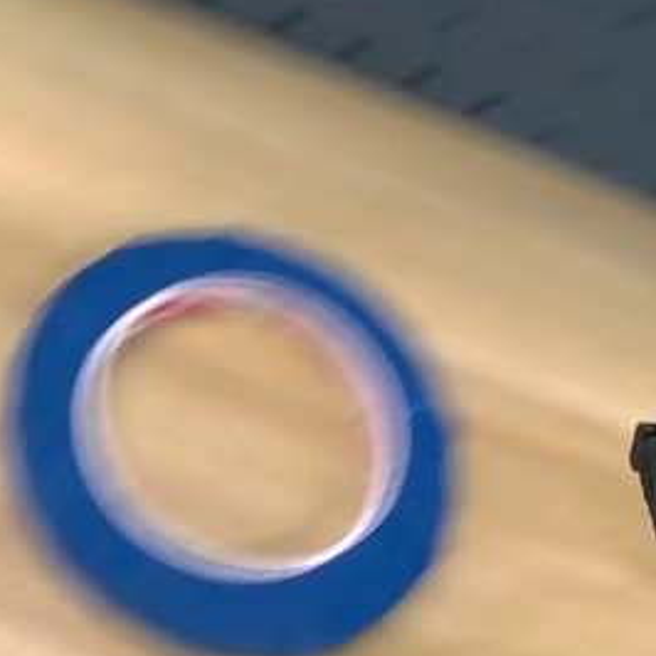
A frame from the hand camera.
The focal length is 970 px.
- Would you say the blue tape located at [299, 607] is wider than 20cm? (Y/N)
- N.
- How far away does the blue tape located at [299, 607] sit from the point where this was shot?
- About 23.0cm.
